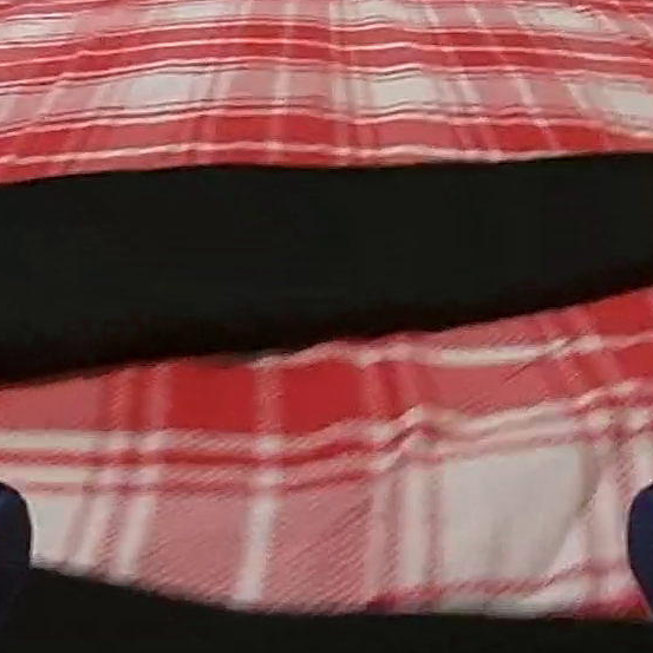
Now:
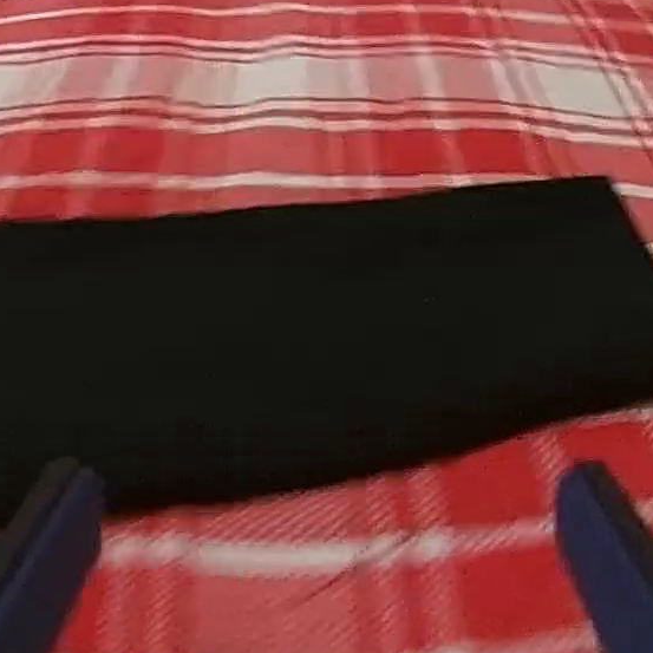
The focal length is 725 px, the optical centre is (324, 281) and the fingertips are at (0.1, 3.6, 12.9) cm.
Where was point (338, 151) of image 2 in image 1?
[465, 135]
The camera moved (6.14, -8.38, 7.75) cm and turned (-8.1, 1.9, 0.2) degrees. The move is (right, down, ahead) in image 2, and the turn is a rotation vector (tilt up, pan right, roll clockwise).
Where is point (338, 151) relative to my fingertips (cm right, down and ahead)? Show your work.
Same point in image 1: (465, 135)
Lens distortion: small
Corrected for the turn = (465, 135) rotated by (8.1, -1.9, -0.2) degrees = (445, 25)
Shift in y = 25 - 151 = -126 px
Pixels from centre = 25 - 281 = -256 px
Depth = (focal length * move down - pixels from centre * move ahead) / shift = (725 * (-8.38) - (-256) * 7.75) / (-126) = (-6075.5 - (-1984)) / (-126) = -4091.5 / (-126) = 32.5 cm
Right of the camera = (x - centre x) * depth / focal length = (338 - 324) * 32.5 / 725 = 0.6 cm
Down from the camera = (y - centre y) * depth / focal length = (151 - 281) * 32.5 / 725 = -5.8 cm
Offset = (right, down, depth) - fingertips = (0.6, -5.8, 32.5) - (0.1, 3.6, 12.9) = (0.5, -9.4, 19.6) cm
Between the fingers? no
